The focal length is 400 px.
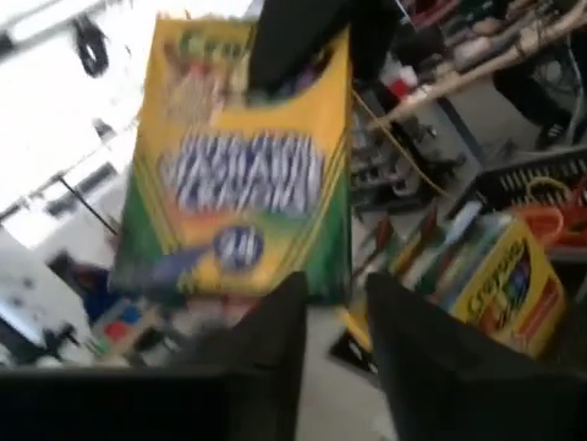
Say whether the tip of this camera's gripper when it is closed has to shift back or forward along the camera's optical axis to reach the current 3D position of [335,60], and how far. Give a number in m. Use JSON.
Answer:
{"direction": "forward", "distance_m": 0.027}

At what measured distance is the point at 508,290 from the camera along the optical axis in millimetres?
185

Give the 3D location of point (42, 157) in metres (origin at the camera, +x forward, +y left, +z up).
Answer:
(3.233, 2.031, 0.509)

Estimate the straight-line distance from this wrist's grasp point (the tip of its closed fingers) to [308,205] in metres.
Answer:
0.030

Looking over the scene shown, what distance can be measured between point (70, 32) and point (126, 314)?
2429 millimetres

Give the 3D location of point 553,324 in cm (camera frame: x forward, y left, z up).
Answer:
(19.4, -13.1, -5.2)

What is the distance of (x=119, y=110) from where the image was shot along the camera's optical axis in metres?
3.466

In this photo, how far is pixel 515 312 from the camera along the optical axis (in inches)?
7.28

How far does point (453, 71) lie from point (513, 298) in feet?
7.332

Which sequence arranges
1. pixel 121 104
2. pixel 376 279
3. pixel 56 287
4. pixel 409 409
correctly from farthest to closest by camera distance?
pixel 121 104 → pixel 56 287 → pixel 376 279 → pixel 409 409

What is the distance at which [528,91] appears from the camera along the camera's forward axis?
2.317 m

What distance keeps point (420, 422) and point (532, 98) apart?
2.758 m

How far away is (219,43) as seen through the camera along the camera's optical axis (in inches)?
5.54

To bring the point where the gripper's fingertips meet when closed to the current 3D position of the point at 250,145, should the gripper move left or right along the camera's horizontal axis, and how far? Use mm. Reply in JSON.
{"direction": "left", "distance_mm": 27}

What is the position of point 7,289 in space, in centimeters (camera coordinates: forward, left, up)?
(297.5, 213.0, -51.6)

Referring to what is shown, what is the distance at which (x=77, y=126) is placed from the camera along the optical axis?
3.337 m

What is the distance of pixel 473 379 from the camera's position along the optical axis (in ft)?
0.173

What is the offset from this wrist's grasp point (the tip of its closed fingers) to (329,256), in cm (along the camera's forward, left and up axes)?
(1.0, 0.2, 0.9)

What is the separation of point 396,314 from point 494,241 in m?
0.135

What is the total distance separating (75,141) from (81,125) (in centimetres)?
14.4

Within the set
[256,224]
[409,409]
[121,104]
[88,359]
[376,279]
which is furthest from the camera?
[121,104]

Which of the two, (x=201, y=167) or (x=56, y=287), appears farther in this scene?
(x=56, y=287)

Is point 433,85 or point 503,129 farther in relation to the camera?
point 503,129

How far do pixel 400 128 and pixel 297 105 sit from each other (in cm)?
286.5

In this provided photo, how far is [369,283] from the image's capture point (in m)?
0.097

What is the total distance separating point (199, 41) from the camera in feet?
0.463

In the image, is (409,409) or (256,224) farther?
(256,224)
